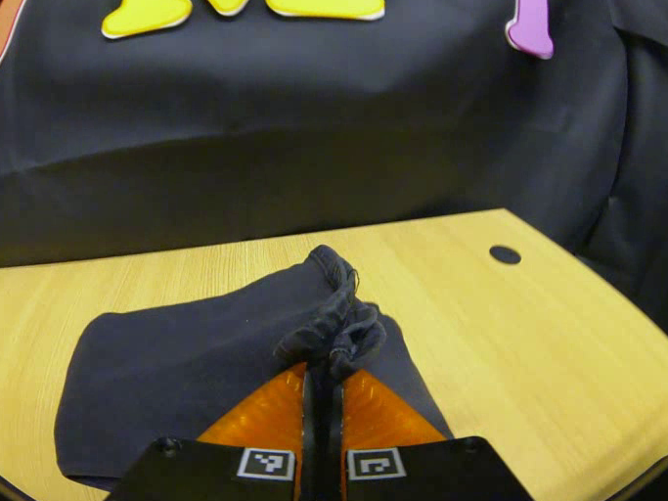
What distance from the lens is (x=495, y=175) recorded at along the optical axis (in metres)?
0.49

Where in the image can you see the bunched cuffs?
(338, 327)

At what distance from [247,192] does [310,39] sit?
23.1 cm

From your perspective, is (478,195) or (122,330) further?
(478,195)

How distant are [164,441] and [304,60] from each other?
382 millimetres

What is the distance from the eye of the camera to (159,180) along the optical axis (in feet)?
1.11

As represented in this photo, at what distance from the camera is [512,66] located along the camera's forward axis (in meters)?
0.35

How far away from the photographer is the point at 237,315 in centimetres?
26.6

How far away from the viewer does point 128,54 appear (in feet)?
0.72

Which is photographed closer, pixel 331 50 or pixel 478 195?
pixel 331 50

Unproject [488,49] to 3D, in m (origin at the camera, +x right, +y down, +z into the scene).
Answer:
(0.228, -0.329, 0.324)

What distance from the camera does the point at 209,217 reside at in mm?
393

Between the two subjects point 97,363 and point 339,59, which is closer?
point 97,363

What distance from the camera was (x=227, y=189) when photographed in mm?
376

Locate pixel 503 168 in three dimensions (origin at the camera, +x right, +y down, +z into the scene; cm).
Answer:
(30.1, -16.1, 47.9)

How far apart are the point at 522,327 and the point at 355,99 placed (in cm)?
37.5

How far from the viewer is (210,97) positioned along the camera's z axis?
0.958 feet

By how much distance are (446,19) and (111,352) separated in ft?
1.88
